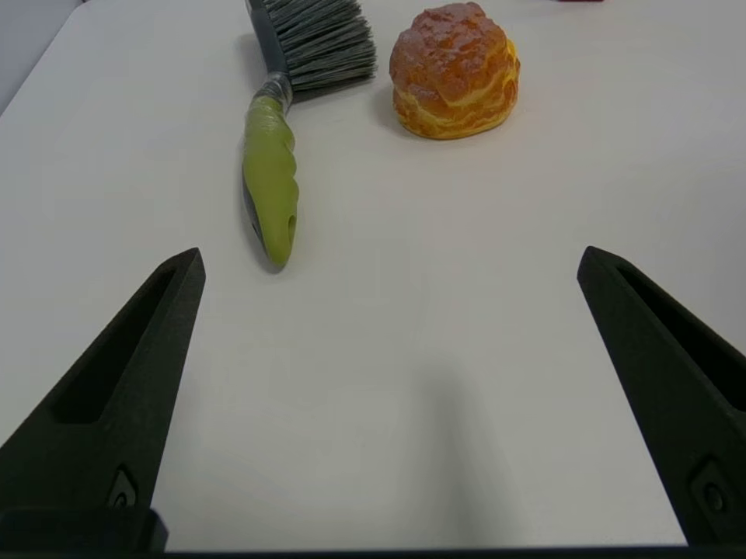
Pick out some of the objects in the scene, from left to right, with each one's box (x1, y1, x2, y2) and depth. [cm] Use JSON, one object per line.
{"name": "green handled brush", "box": [242, 0, 376, 266], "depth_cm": 32.5}
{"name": "brown bread bun", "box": [389, 2, 520, 139], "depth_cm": 25.9}

